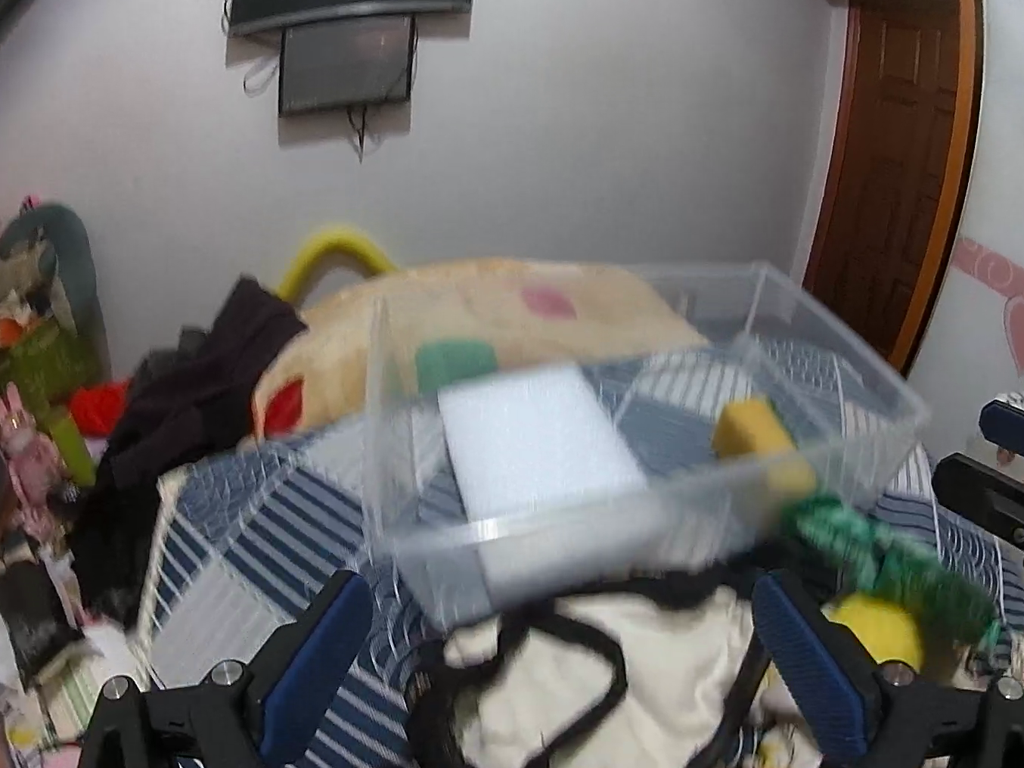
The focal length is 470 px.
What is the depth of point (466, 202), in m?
1.350
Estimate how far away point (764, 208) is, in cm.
180.7
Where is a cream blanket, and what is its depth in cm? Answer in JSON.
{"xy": [488, 311], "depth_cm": 25.1}
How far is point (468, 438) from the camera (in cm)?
21.4
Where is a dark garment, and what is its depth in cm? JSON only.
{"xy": [185, 402], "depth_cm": 54.2}
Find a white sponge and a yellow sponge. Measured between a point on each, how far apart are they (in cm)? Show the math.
White sponge: at (533, 439), depth ~ 21.3 cm
Yellow sponge: at (752, 428), depth ~ 22.2 cm
Difference in the image plane ~ 11.0 cm
Depth difference = 22.2 - 21.3 = 0.9 cm
Straight-line distance = sqrt(difference in the image plane**2 + depth difference**2) = sqrt(11.0**2 + 0.9**2) = 11.0 cm
